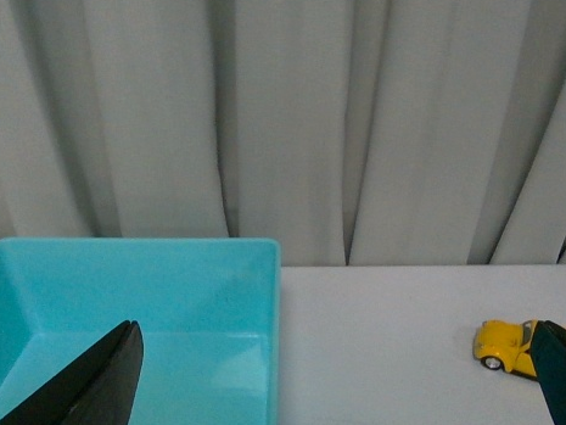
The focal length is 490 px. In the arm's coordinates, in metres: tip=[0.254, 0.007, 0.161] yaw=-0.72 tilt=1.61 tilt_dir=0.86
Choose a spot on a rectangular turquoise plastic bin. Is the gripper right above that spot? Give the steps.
Rectangular turquoise plastic bin: pixel (33, 301)
Going straight down, the gripper lands: below the picture
Offset right in the picture ≈ -0.230 m
Offset up in the picture ≈ 0.269 m
Picture right, in the arm's axes = (cos(yaw), sin(yaw)) = (cos(-0.72), sin(-0.72)) = (0.752, -0.659)
Picture up, in the arm's axes = (-sin(yaw), cos(yaw)) = (0.659, 0.752)
Move = offset right × picture right + offset up × picture up = -0.230 × (0.752, -0.659) + 0.269 × (0.659, 0.752) = (0.004, 0.354) m
Goal = tip + move = (0.254, 0.007) + (0.004, 0.354) = (0.258, 0.361) m
Length of the move = √(0.004² + 0.354²) = 0.354 m
Lined up (within 0.02 m)? 0.354 ≥ 0.02, so no
